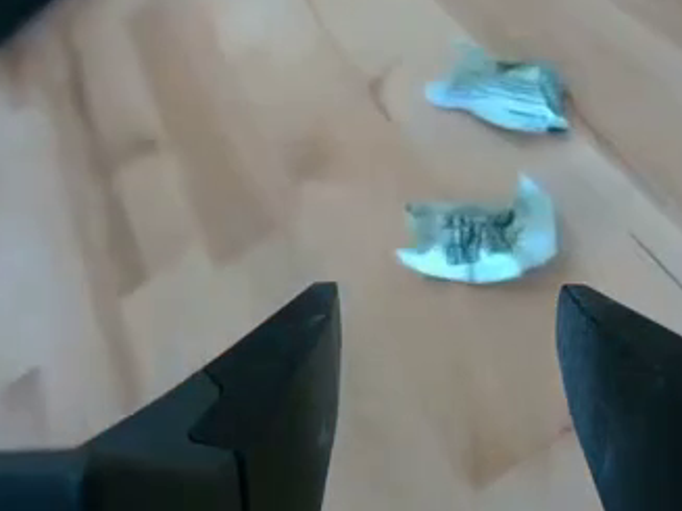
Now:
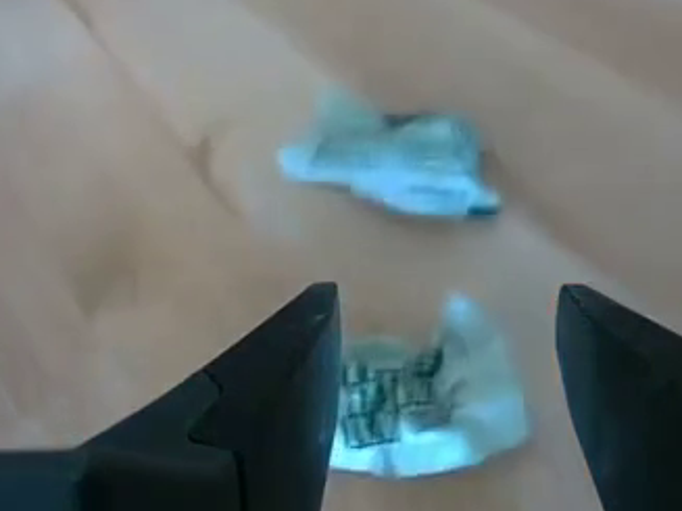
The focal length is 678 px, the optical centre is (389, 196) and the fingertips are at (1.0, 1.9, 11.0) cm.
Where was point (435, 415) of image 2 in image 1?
[503, 245]
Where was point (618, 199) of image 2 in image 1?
[653, 127]
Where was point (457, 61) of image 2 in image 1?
[558, 28]
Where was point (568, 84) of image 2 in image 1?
[634, 48]
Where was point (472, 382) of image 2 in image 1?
[528, 228]
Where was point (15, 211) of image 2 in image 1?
[254, 119]
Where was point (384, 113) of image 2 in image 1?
[498, 61]
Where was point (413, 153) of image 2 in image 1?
[514, 89]
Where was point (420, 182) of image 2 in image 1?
[516, 108]
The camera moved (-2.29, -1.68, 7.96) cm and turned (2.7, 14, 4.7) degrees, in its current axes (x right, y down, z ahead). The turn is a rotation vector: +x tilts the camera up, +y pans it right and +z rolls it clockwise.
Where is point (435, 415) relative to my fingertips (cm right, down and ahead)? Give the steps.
Match in image 1: (503, 245)
Lens distortion: small
With the camera's turn undone = (503, 245) rotated by (-2.7, -14, -4.7) degrees = (341, 274)
Parallax in y = 274 − 415 = -141 px
Pixels from centre = 274 − 196 = 78 px
Depth = (focal length × move down − pixels from centre × move ahead) ÷ parallax = (678 × (-1.68) − 78 × 7.96) ÷ (-141) = (-1139.04 − 620.88) ÷ (-141) = -1759.92 ÷ (-141) = 12.5 cm
Right of the camera = (x − centre x) × depth ÷ focal length = (435 − 389) × 12.5 ÷ 678 = 0.8 cm
Down from the camera = (y − centre y) × depth ÷ focal length = (415 − 196) × 12.5 ÷ 678 = 4.0 cm
Offset = (right, down, depth) − fingertips = (0.8, 4.0, 12.5) − (1.0, 1.9, 11.0) = (-0.2, 2.1, 1.5) cm
If I closed now, would that point be between the fingertips? no
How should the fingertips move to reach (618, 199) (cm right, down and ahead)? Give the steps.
Match in image 1: (653, 127)
Lens distortion: small
With the camera's turn undone = (653, 127) rotated by (-2.7, -14, -4.7) degrees = (470, 149)
Parallax in x = 470 − 618 = -148 px
Pixels from centre = 470 − 389 = 81 px
Depth = (focal length × move right − pixels from centre × move ahead) ÷ parallax = (678 × (-2.29) − 81 × 7.96) ÷ (-148) = (-1552.62 − 644.76) ÷ (-148) = -2197.38 ÷ (-148) = 14.8 cm
Right of the camera = (x − centre x) × depth ÷ focal length = (618 − 389) × 14.8 ÷ 678 = 5.0 cm
Down from the camera = (y − centre y) × depth ÷ focal length = (199 − 196) × 14.8 ÷ 678 = 0.1 cm
Offset = (right, down, depth) − fingertips = (5.0, 0.1, 14.8) − (1.0, 1.9, 11.0) = (4.0, -1.8, 3.8) cm
If I closed now, would that point be between the fingertips? no
